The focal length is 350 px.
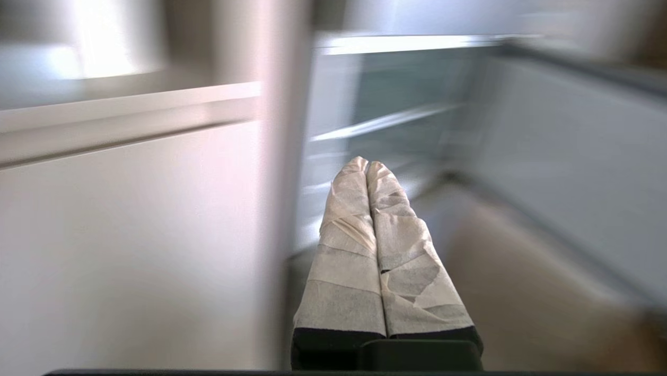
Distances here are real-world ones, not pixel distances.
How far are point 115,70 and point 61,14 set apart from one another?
0.061 meters

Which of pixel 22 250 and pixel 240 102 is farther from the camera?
pixel 240 102

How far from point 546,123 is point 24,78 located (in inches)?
33.76

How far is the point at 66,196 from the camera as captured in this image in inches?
12.33

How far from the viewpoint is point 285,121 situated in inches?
18.55

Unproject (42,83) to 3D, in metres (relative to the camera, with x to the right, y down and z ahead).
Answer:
(-0.234, -0.084, 0.282)

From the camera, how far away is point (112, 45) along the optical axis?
0.319 meters

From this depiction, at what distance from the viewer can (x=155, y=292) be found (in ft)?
1.428

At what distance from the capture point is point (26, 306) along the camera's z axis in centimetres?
32.6

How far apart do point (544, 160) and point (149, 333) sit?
83.3 cm

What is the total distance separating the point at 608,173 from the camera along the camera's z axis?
726mm

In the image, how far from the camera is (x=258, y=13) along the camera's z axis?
14.84 inches

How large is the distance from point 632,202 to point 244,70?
80.3 cm

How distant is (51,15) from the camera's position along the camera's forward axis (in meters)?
0.265

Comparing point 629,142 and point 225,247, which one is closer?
point 225,247

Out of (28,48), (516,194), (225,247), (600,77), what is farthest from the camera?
(516,194)

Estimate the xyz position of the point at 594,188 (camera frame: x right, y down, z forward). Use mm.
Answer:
(561, 0, 753)

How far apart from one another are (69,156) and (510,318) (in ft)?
5.108

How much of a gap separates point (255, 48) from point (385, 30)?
0.155m

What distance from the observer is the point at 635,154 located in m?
0.688

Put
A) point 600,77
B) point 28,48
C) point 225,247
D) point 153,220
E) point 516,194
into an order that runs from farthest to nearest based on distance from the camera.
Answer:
point 516,194 > point 600,77 > point 225,247 > point 153,220 > point 28,48

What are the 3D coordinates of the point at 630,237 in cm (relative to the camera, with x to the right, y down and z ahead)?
(63.4, 10.5, 74.7)

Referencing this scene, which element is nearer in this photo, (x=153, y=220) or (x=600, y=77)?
(x=153, y=220)
